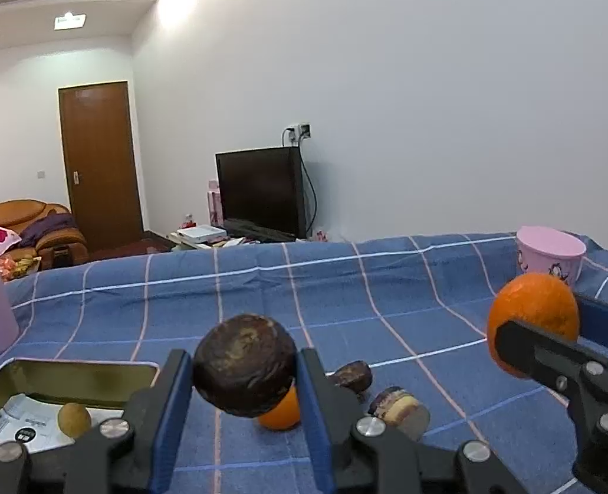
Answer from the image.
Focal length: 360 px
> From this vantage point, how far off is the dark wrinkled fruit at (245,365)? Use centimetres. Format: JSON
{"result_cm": 11}
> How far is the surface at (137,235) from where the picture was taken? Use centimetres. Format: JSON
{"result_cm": 419}
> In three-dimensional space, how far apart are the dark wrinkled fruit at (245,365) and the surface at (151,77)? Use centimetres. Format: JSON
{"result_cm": 398}
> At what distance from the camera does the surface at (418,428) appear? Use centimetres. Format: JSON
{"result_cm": 21}
